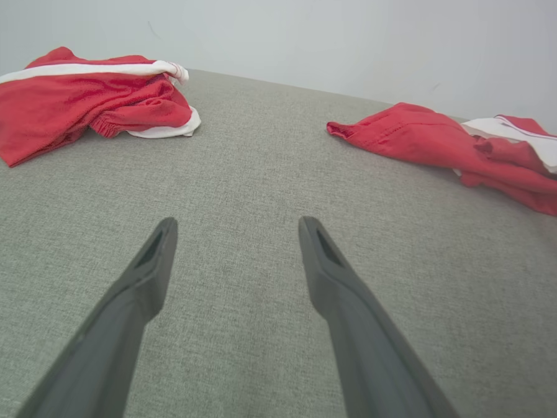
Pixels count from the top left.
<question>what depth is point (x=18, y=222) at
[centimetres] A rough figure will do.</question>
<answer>19 cm</answer>
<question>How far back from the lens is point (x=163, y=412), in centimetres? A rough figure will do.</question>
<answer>14 cm</answer>
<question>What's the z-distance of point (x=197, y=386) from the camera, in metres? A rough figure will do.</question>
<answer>0.15 m</answer>
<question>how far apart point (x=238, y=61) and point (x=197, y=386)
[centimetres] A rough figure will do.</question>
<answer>63 cm</answer>
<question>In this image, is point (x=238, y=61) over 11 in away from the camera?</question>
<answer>yep</answer>
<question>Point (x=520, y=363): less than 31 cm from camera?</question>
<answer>yep</answer>
